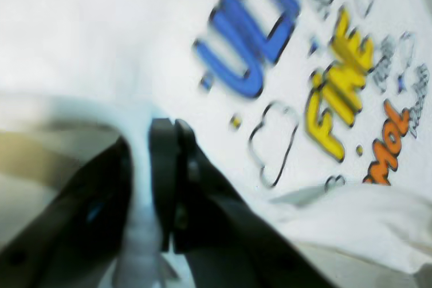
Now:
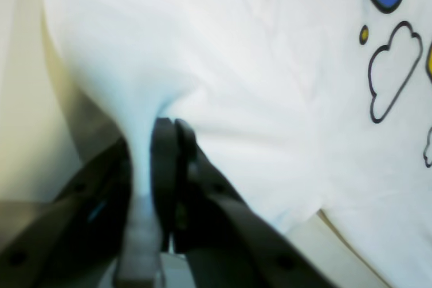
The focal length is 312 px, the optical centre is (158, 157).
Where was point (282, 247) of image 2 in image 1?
on the gripper
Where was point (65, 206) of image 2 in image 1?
on the gripper
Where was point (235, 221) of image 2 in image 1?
on the gripper
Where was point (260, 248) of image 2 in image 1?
on the gripper
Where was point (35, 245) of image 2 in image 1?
on the gripper
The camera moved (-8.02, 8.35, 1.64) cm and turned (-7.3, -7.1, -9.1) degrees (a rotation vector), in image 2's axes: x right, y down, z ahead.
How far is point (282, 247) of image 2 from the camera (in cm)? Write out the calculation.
In image 1: it moves with the camera, so can't triangulate
Estimated depth ~ 6.8 cm
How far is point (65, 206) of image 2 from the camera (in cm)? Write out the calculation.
In image 1: it moves with the camera, so can't triangulate
Estimated depth ~ 7.8 cm
